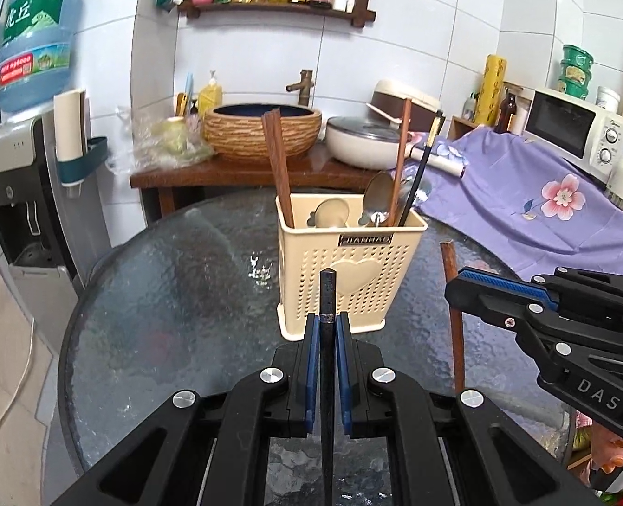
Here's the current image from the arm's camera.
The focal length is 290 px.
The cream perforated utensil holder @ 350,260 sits 26.9 cm from the camera.
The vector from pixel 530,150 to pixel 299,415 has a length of 114.2 cm.
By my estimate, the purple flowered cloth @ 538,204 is 69.3 cm from the camera.
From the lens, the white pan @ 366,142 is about 76.5 cm away.
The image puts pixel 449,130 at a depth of 121.2 cm.
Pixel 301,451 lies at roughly 22.1 cm from the camera.
